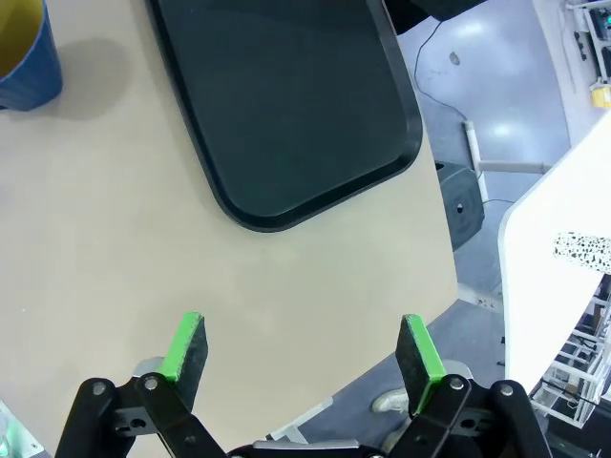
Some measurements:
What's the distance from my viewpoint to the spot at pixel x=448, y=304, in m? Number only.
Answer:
0.501
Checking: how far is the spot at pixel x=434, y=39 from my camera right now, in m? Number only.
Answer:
1.505
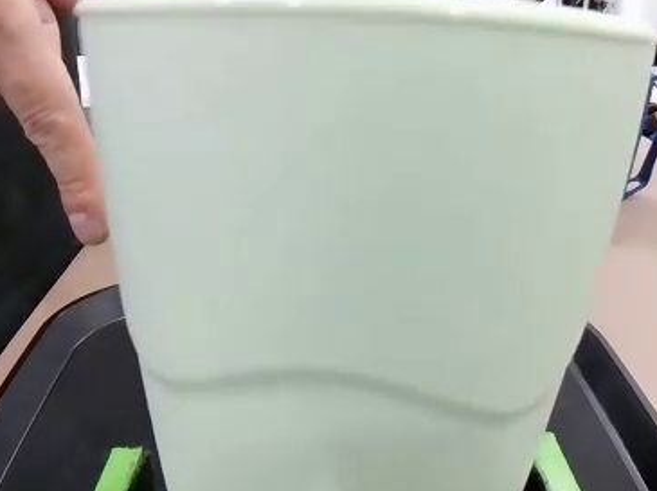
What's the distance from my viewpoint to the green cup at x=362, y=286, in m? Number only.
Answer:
0.070
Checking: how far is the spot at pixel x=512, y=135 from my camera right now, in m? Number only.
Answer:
0.064
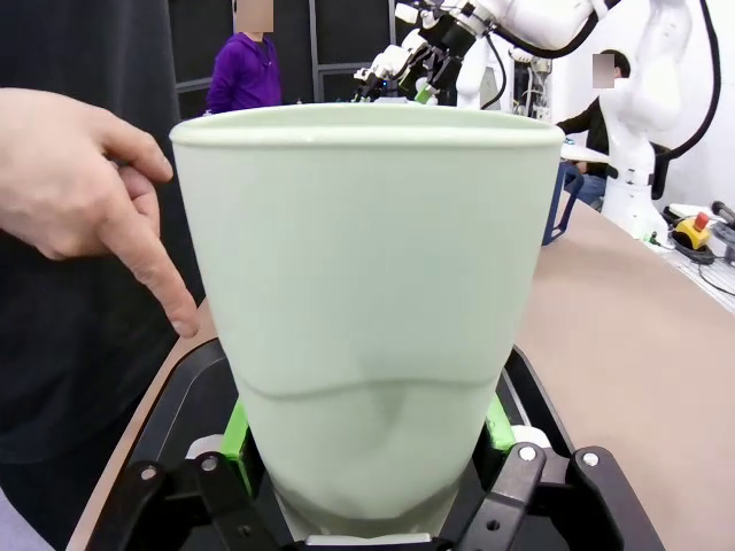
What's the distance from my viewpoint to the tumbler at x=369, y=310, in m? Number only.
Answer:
0.068
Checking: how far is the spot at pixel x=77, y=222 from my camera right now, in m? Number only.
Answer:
0.158
